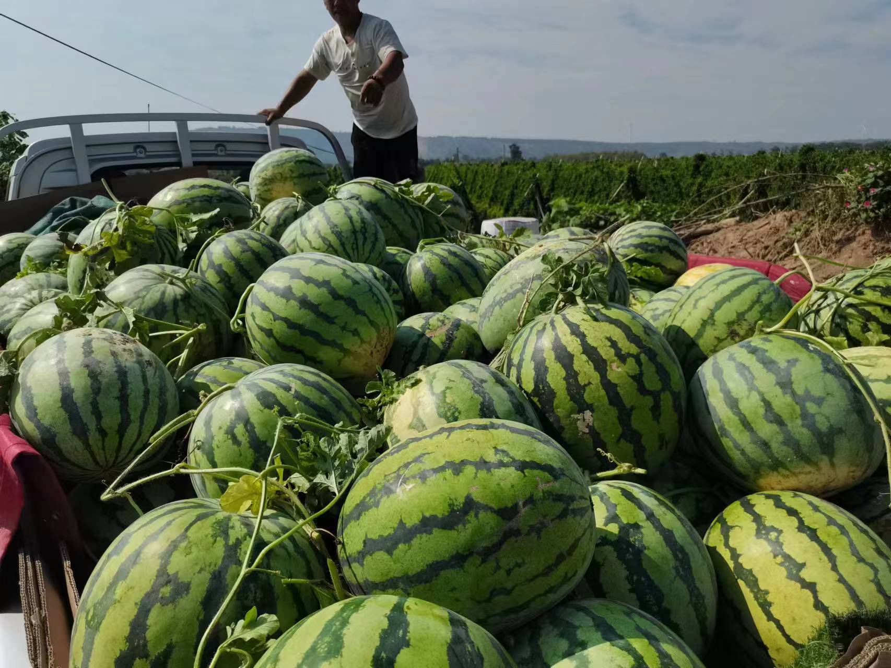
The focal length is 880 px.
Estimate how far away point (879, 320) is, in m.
2.446
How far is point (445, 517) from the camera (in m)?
1.902
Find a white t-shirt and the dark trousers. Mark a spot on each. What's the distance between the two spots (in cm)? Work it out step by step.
White t-shirt: at (360, 71), depth ≈ 466.8 cm
Dark trousers: at (385, 156), depth ≈ 476.0 cm
Gap in the image plane ≈ 44.9 cm
Depth gap = 476.0 − 466.8 = 9.2 cm
Total distance = √(gap in the image plane² + depth gap²) = √(44.9² + 9.2²) = 45.8 cm
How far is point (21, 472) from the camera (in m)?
2.213
